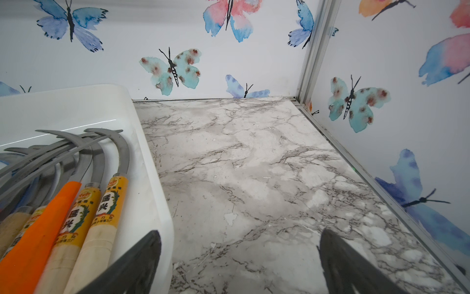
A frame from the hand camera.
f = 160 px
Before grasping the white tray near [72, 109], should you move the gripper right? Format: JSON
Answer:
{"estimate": false}
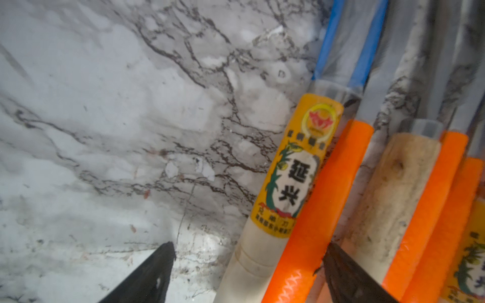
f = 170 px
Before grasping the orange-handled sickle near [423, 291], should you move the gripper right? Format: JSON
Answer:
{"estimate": true}
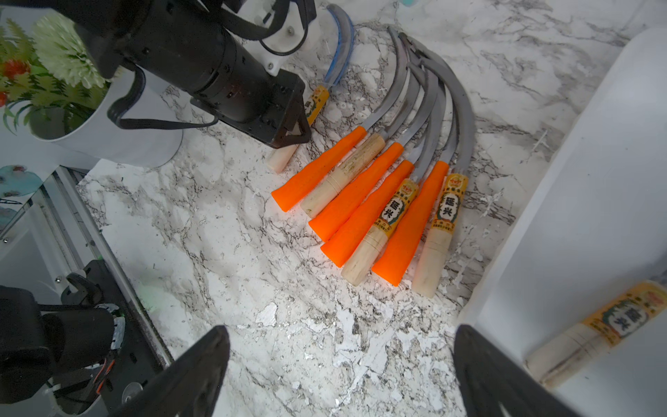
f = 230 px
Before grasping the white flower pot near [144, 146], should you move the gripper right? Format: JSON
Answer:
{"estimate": false}
